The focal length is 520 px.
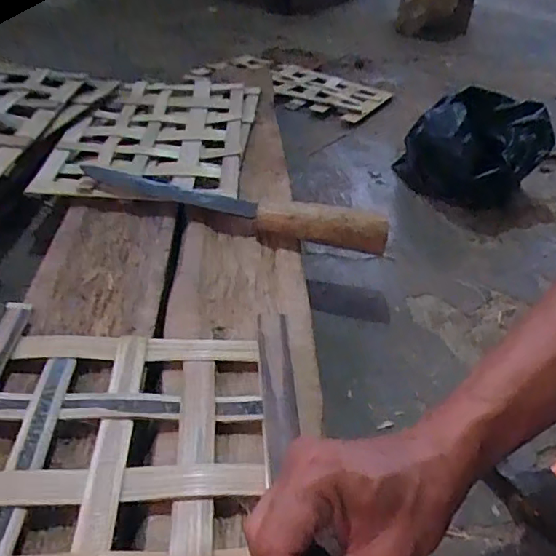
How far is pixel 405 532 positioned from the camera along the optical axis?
0.240 metres

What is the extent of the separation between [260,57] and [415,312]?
0.888 m

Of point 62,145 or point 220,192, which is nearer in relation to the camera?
point 220,192

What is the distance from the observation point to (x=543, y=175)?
0.870 meters

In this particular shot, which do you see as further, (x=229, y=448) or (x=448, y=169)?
(x=448, y=169)

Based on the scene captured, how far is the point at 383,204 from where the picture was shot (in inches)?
28.77

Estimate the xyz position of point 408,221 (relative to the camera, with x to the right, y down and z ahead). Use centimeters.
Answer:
(17.7, -7.6, 70.8)

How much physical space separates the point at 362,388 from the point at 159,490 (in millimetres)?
212

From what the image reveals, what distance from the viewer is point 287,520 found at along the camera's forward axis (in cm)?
22.6

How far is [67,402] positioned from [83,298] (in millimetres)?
121

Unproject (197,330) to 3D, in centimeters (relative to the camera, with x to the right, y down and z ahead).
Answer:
(-6.5, 4.2, 42.0)

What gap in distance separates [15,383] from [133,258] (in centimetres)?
15.9

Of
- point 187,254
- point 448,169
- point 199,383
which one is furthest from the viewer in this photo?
point 448,169

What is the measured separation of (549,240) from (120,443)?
2.031 feet

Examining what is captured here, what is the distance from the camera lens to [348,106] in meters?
1.014

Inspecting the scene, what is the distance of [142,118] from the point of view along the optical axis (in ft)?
2.368

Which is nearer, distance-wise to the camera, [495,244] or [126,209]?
[126,209]

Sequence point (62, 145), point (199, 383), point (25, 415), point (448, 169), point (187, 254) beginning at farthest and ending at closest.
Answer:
point (448, 169), point (62, 145), point (187, 254), point (199, 383), point (25, 415)

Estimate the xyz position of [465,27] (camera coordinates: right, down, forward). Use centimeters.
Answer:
(60.8, -81.4, 169.6)

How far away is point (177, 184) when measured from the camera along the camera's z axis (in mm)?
564

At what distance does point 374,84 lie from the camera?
3.807 ft

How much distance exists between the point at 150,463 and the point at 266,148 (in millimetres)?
475

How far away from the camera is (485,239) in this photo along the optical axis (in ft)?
2.231
